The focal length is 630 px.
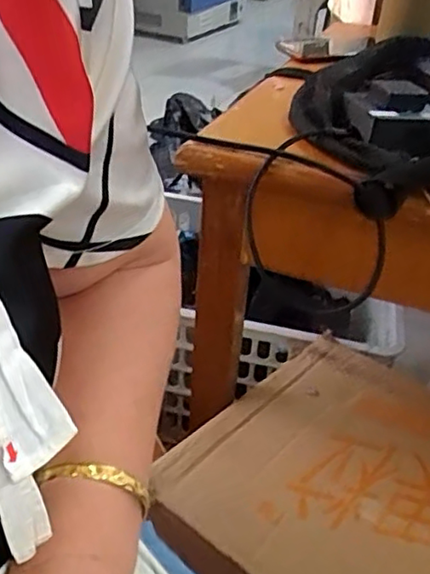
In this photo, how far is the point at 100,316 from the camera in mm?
348

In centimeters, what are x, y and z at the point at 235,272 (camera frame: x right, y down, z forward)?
(2.0, -1.4, 61.4)

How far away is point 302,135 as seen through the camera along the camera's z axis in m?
0.552

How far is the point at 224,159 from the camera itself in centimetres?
53.2

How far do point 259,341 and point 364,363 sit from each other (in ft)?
0.508

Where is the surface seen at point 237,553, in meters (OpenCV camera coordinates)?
(0.019, 0.233, 0.558)

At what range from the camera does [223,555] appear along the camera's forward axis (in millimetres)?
560

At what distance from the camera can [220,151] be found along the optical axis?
0.529 meters

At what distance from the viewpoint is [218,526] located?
571mm

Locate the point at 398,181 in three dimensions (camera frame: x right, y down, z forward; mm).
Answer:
(140, -80, 476)

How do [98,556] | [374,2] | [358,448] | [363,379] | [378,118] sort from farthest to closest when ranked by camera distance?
[374,2]
[363,379]
[358,448]
[378,118]
[98,556]

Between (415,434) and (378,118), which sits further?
(415,434)

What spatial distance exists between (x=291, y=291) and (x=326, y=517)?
50.3cm

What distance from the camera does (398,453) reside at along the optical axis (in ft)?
2.030

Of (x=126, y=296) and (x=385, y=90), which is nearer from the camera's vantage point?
(x=126, y=296)

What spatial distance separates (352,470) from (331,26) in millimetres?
792

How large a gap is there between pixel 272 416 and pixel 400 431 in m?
0.130

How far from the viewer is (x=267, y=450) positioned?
63.1cm

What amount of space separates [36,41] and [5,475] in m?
0.152

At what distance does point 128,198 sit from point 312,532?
1.226 feet

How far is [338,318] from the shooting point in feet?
3.124

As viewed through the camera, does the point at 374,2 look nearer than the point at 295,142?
No

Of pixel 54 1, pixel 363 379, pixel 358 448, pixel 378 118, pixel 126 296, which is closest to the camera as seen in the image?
pixel 54 1
